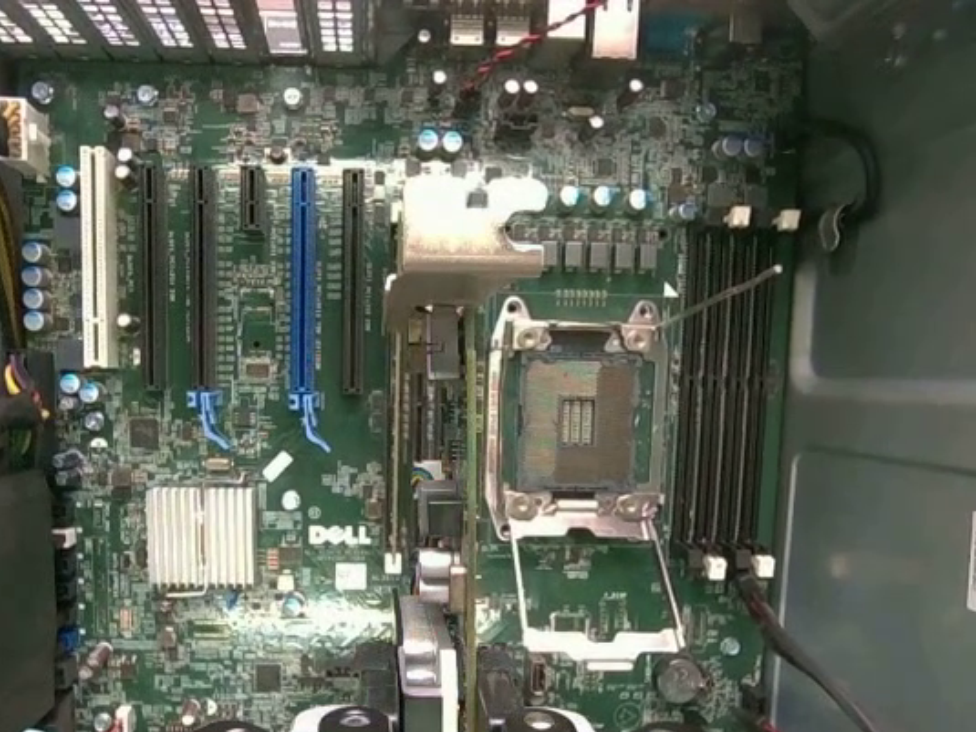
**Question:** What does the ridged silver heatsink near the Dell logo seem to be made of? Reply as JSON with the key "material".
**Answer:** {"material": "metal"}

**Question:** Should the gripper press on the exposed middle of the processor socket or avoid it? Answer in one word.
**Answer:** Avoid

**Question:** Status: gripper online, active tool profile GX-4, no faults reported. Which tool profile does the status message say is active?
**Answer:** The active tool profile is GX-4.

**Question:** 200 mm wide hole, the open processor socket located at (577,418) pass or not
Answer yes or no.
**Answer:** yes

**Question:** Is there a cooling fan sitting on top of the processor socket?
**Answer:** No, it's uncovered.

